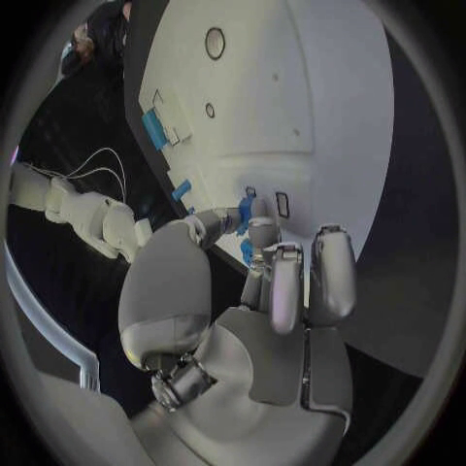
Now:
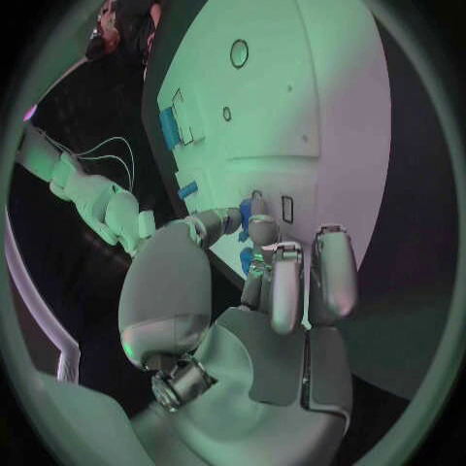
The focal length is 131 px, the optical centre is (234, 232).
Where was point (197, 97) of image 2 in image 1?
[178, 95]
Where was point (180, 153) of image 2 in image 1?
[169, 153]
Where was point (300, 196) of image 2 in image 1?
[295, 192]
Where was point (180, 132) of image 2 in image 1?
[165, 133]
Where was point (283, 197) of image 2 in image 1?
[278, 193]
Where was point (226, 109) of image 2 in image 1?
[209, 105]
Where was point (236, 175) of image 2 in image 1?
[228, 172]
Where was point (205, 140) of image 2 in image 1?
[192, 138]
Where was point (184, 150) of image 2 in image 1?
[173, 150]
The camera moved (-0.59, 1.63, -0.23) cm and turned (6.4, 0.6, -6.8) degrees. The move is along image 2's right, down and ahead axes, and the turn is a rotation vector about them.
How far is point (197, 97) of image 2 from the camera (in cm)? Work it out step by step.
Same point in image 1: (178, 95)
Lens distortion: too large to triangulate
Estimated depth ≈ 13.8 cm
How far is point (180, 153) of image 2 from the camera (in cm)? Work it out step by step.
Same point in image 1: (169, 153)
Lens distortion: too large to triangulate
Estimated depth ≈ 26.1 cm
